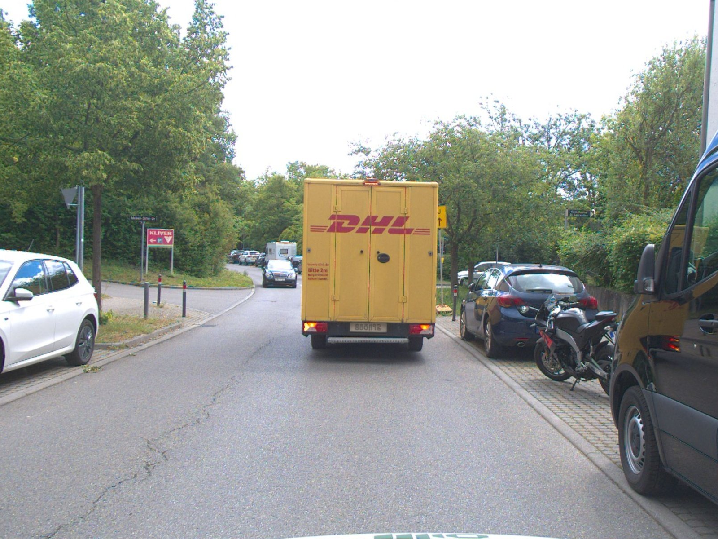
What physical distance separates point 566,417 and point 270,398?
3248 mm

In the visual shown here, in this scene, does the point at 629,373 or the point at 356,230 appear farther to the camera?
the point at 356,230

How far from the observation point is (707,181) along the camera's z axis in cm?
408

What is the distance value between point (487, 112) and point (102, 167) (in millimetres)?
42911

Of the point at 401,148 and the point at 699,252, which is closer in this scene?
the point at 699,252

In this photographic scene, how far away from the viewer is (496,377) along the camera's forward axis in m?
9.71

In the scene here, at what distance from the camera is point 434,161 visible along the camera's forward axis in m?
23.7

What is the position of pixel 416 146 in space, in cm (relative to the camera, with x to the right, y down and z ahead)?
(186, -379, 2328)

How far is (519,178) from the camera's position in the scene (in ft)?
79.9

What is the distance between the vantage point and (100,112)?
13.8 m

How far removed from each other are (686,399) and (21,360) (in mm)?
7086

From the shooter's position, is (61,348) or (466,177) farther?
(466,177)

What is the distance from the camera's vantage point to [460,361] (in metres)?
11.3

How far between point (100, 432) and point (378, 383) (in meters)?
3.60

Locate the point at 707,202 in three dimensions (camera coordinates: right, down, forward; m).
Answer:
(2.01, -0.37, 4.10)

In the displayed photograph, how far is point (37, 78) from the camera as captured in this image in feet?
41.8

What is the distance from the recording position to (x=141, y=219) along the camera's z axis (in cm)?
3191

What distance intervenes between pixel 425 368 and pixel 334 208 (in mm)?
2662

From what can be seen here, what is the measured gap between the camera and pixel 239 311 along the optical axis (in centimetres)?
2198

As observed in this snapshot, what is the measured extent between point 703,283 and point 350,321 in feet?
23.3

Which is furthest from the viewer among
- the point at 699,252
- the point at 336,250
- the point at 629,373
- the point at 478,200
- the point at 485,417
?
the point at 478,200

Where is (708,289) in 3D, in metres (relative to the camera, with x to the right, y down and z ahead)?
(1.97, 0.11, 4.00)

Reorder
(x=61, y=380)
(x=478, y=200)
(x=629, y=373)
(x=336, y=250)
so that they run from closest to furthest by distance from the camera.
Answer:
1. (x=629, y=373)
2. (x=61, y=380)
3. (x=336, y=250)
4. (x=478, y=200)
